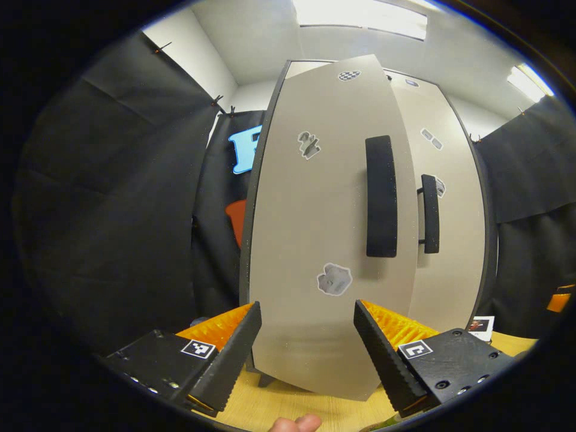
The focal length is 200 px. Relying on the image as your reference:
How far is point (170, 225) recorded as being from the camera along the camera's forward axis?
0.765m

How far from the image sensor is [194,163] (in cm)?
94.9

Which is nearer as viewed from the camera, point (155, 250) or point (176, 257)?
point (155, 250)

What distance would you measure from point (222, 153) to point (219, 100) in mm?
531

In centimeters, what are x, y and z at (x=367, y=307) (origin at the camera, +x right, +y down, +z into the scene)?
(5.9, 8.0, 12.2)

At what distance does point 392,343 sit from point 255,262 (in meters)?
0.275

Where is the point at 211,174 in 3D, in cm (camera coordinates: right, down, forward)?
(-44.9, -27.3, 103.1)

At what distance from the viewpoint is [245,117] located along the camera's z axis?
116.4 centimetres

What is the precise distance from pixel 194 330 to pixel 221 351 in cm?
2.9

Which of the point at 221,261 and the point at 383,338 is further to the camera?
the point at 221,261

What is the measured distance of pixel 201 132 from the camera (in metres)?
0.978

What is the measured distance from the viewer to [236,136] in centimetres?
108.6

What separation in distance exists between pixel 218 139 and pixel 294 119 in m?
0.955

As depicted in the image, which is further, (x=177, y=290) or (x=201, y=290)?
(x=201, y=290)

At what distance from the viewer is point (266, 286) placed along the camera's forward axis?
0.296 m

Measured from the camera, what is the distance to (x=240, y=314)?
122mm

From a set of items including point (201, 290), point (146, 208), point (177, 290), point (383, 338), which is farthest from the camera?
point (201, 290)

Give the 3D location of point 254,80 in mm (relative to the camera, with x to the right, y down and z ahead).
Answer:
(-533, -2122, 1989)

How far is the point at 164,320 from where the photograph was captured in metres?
0.594

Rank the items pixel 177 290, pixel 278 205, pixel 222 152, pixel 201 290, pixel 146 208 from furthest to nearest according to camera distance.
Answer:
1. pixel 222 152
2. pixel 201 290
3. pixel 177 290
4. pixel 146 208
5. pixel 278 205

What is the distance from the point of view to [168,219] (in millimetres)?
757

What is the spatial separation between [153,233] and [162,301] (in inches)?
13.29

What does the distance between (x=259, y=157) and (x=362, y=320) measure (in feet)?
1.159
